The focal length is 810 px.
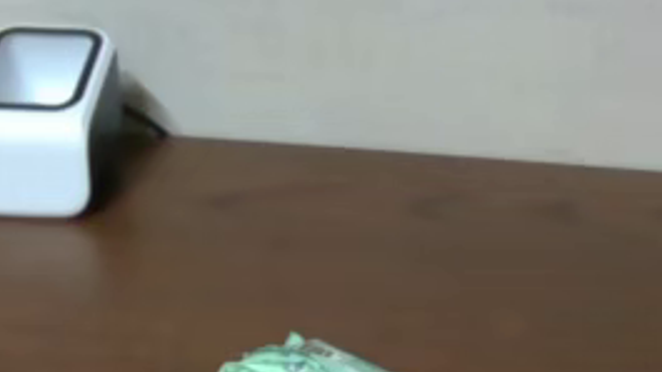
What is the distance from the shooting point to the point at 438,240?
0.489 meters

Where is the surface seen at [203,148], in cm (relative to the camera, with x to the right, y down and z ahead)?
(-9.3, -2.6, 60.8)

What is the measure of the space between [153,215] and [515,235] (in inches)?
8.85

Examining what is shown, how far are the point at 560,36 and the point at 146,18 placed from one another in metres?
0.284

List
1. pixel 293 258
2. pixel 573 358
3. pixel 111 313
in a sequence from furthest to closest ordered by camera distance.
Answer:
pixel 293 258, pixel 111 313, pixel 573 358

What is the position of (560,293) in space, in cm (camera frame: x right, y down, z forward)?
(12.7, 5.9, 43.8)

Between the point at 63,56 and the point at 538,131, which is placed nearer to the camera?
the point at 63,56

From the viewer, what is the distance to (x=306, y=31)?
1.880 feet

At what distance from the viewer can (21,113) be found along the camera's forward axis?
487 mm

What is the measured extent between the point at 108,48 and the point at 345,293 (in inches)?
8.86

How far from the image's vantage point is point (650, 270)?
1.504ft

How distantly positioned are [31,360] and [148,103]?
0.891ft

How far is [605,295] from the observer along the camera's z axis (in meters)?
0.436

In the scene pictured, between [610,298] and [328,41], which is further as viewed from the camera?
[328,41]

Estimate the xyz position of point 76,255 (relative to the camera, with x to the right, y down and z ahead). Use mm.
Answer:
(-145, 41, 469)

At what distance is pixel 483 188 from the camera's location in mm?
554

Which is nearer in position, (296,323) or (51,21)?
(296,323)

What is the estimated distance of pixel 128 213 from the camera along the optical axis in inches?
20.25

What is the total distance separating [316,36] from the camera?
0.574 m

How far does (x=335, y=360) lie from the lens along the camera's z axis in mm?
330

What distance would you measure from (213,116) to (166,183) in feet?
0.254

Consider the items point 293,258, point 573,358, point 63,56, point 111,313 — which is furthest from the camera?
point 63,56

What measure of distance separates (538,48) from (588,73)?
0.039 m
